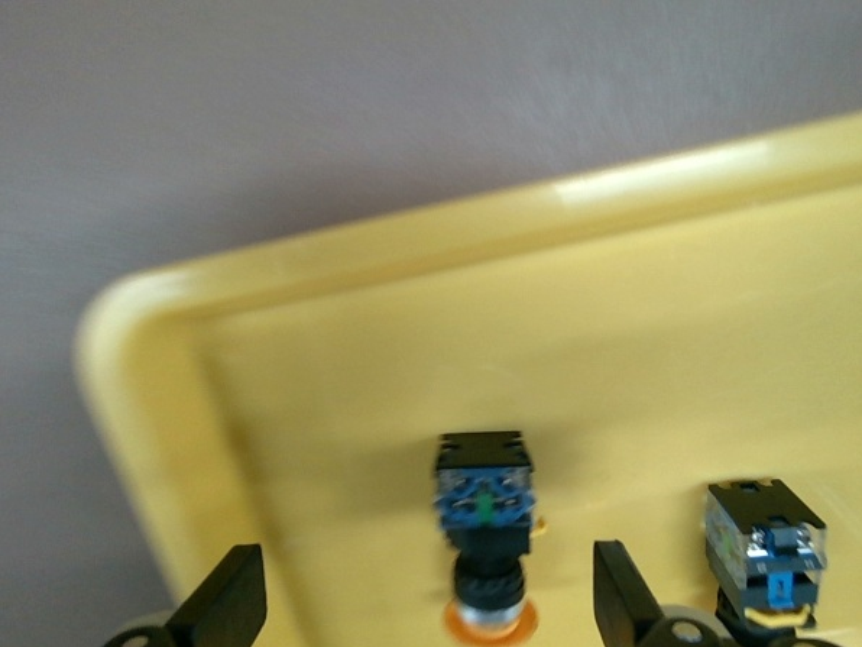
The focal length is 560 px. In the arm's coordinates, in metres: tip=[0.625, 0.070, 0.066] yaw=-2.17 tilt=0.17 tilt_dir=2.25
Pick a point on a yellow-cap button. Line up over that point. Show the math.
Yellow-cap button: pixel (486, 530)
Where the gripper would land: (440, 486)
Gap right in the image ≈ 0.017 m
Gap up in the image ≈ -0.018 m
Image right, in the arm's axes = (cos(yaw), sin(yaw)) = (cos(-2.17), sin(-2.17)) = (-0.564, -0.826)
Image up, in the arm's axes = (-sin(yaw), cos(yaw)) = (0.826, -0.564)
Move = gap right × image right + gap up × image up = 0.017 × (-0.564, -0.826) + (-0.018) × (0.826, -0.564) = (-0.024, -0.004) m
Goal = tip + move = (0.625, 0.070) + (-0.024, -0.004) = (0.601, 0.066) m
Length of the move = √((-0.024)² + (-0.004)²) = 0.024 m
Already lined up (within 0.02 m)? 0.024 ≥ 0.02, so no
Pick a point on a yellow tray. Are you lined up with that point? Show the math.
Yellow tray: pixel (363, 249)
Where the gripper would land: (440, 486)
Gap right in the image ≈ -0.021 m
Gap up in the image ≈ 0.085 m
Image right, in the arm's axes = (cos(yaw), sin(yaw)) = (cos(-2.17), sin(-2.17)) = (-0.564, -0.826)
Image up, in the arm's axes = (-sin(yaw), cos(yaw)) = (0.826, -0.564)
Move = gap right × image right + gap up × image up = -0.021 × (-0.564, -0.826) + 0.085 × (0.826, -0.564) = (0.082, -0.031) m
Goal = tip + move = (0.625, 0.070) + (0.082, -0.031) = (0.707, 0.039) m
Length of the move = √(0.082² + (-0.031)²) = 0.088 m
Lined up (within 0.02 m)? 0.088 ≥ 0.02, so no
